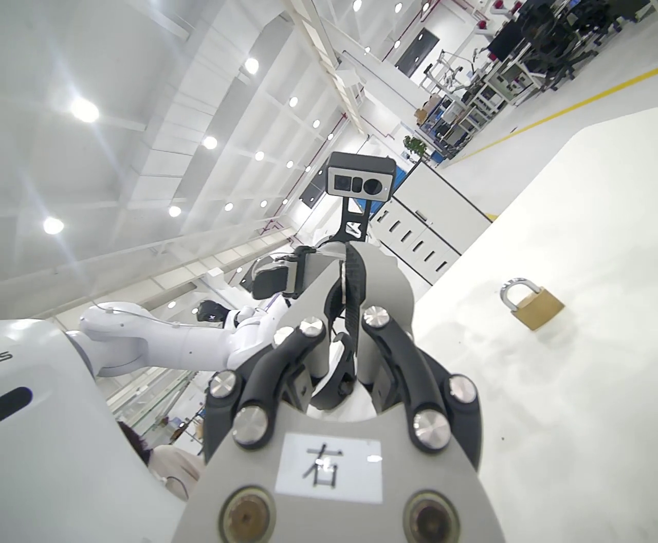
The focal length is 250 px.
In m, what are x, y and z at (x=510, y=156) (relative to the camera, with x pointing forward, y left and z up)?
(3.009, -2.237, 1.286)

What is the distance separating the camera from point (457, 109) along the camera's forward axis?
511.9cm

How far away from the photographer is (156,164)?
315.7 cm

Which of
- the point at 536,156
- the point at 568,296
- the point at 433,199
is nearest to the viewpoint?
the point at 568,296

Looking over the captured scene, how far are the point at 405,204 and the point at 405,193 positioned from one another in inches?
3.71

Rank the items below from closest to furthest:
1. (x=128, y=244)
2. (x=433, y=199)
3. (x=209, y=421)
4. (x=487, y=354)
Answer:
1. (x=209, y=421)
2. (x=487, y=354)
3. (x=433, y=199)
4. (x=128, y=244)

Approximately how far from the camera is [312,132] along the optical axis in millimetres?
6082

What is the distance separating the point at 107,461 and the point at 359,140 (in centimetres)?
686.4

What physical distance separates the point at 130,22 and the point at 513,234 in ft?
11.595

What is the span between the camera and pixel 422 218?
6.960ft

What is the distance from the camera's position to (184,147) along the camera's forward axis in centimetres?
333.7

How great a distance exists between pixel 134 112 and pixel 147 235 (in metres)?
2.039

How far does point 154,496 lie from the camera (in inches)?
11.90

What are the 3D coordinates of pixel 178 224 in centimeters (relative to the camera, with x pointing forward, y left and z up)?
(443.8, 282.3, 64.1)

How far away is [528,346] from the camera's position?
0.858 ft

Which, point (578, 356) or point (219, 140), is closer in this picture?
point (578, 356)

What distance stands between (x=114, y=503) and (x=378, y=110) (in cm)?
708.6

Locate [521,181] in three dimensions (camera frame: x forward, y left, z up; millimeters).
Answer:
(2277, -1794, 733)

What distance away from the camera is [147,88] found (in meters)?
2.618

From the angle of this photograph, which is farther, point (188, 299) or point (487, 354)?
point (188, 299)

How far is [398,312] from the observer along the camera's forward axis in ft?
0.298

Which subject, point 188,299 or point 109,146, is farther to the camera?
point 188,299

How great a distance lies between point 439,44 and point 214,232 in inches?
264.45
